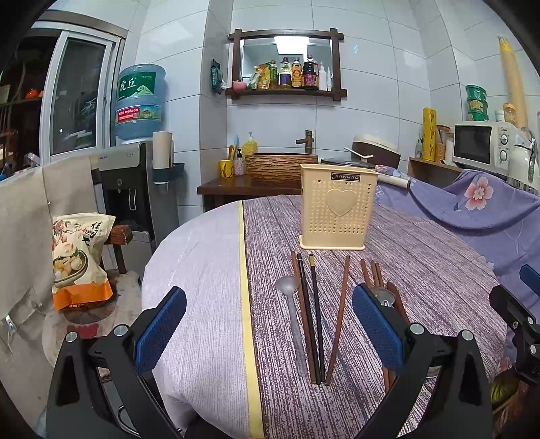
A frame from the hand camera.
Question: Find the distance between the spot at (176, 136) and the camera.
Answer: 0.941 metres

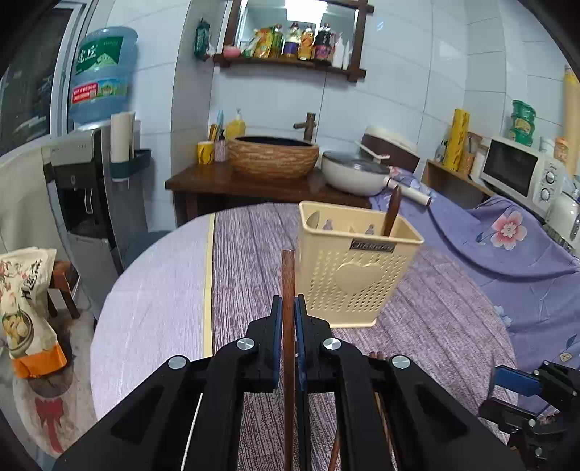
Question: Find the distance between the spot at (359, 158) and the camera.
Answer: 0.835 metres

